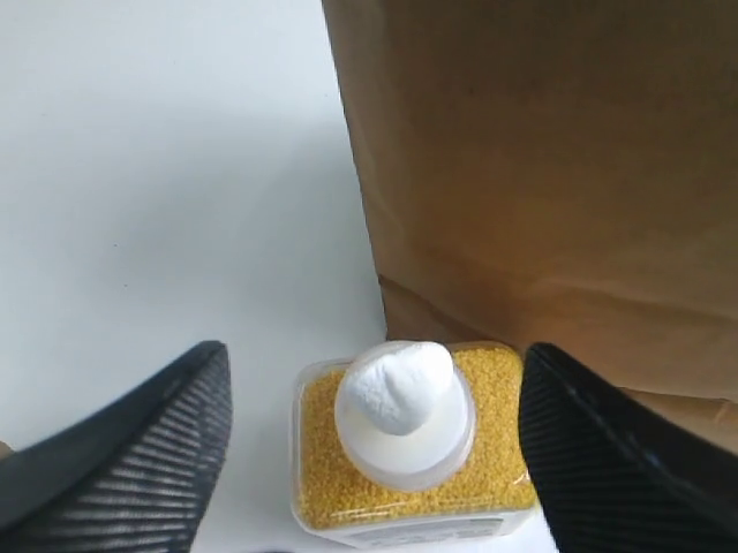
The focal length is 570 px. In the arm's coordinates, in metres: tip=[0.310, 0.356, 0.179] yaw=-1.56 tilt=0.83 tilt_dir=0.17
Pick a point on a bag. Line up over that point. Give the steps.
Bag: pixel (544, 144)
Spot straight below the gripper: (392, 439)
Error right in the picture ≈ 0.042 m
Error up in the picture ≈ 0.066 m
Picture right, in the arm's axes = (cos(yaw), sin(yaw)) = (cos(-1.56), sin(-1.56)) = (0.011, -1.000)
Picture up, in the arm's axes = (-sin(yaw), cos(yaw)) = (1.000, 0.011)
Move = error right · picture right + error up · picture up = 0.042 · (0.011, -1.000) + 0.066 · (1.000, 0.011) = (0.066, -0.041) m
Target = tip + move = (0.310, 0.356) + (0.066, -0.041) = (0.376, 0.315) m
Length of the move = √(0.066² + (-0.041)²) = 0.078 m
Lined up before moving (within 0.02 m)? 0.078 ≥ 0.02, so no
